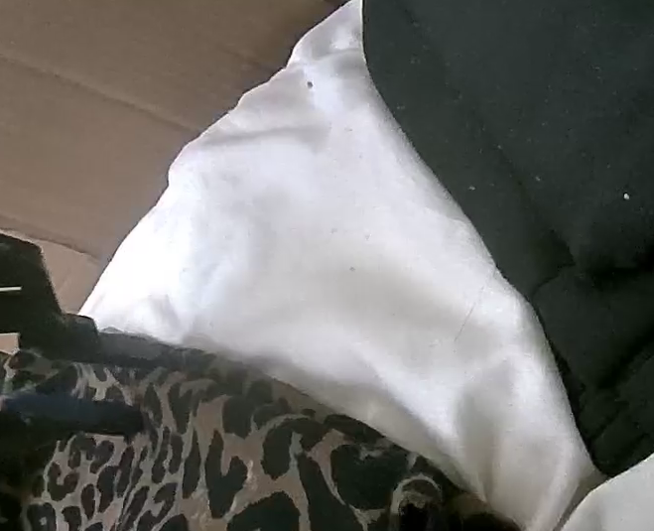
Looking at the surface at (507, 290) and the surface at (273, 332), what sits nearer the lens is the surface at (507, 290).
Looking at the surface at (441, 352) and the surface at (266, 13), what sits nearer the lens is the surface at (441, 352).
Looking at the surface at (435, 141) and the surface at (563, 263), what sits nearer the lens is the surface at (563, 263).
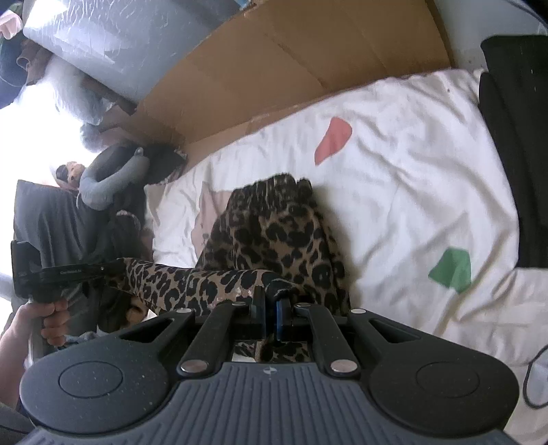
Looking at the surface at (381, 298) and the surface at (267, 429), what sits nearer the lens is the surface at (267, 429).
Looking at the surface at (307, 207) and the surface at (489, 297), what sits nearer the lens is the surface at (489, 297).
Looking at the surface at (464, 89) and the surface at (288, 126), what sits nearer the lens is the surface at (464, 89).
